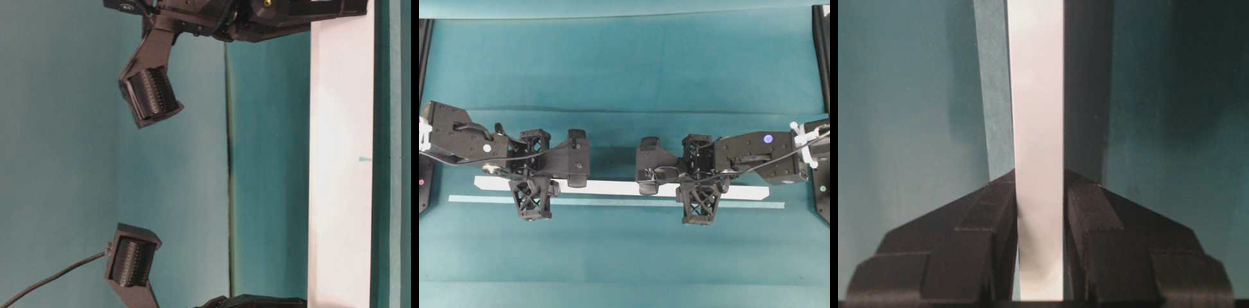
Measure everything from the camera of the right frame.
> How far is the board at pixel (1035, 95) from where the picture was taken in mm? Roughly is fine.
115
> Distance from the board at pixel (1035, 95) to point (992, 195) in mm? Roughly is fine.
30
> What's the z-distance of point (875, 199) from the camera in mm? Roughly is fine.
187
